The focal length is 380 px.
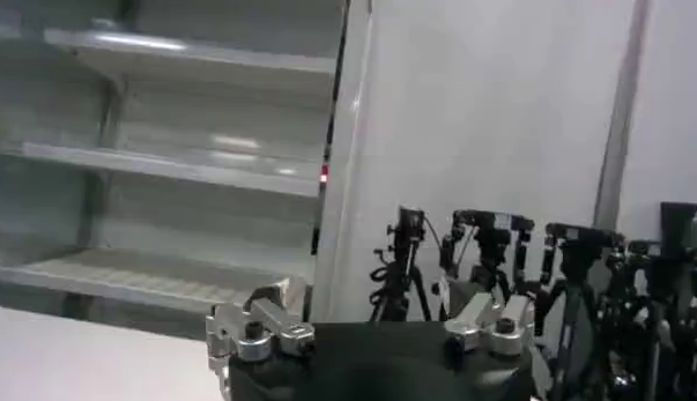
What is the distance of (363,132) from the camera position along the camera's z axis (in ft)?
5.116

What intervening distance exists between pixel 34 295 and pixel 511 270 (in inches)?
62.40

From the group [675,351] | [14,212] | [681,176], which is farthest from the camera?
[681,176]

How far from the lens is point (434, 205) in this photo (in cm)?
155.8

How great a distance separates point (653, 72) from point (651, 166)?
1.248ft

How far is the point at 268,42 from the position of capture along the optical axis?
1480mm

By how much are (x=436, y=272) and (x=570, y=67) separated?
0.992 m

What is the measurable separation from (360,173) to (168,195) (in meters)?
0.742

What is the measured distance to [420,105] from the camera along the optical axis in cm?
155.8

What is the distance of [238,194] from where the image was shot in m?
1.441

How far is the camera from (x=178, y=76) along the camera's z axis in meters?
1.390

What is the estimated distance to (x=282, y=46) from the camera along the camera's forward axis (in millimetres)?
1478

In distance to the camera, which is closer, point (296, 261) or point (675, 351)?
point (675, 351)

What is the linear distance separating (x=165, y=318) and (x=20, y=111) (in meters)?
0.805

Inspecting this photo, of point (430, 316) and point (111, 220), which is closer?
point (430, 316)

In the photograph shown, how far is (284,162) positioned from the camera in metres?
1.454

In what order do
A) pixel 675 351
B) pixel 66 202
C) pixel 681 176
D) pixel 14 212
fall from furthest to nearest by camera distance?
pixel 681 176 → pixel 66 202 → pixel 14 212 → pixel 675 351

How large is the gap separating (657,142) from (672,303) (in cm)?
74.9

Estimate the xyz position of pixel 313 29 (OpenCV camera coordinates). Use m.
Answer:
(-0.131, -0.648, 1.465)

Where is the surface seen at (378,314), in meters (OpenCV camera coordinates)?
(0.088, 0.333, 1.107)

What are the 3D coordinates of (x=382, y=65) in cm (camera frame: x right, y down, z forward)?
(13.7, -54.8, 156.2)

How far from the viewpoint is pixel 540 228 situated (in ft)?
5.111

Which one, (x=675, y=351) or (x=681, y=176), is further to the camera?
(x=681, y=176)
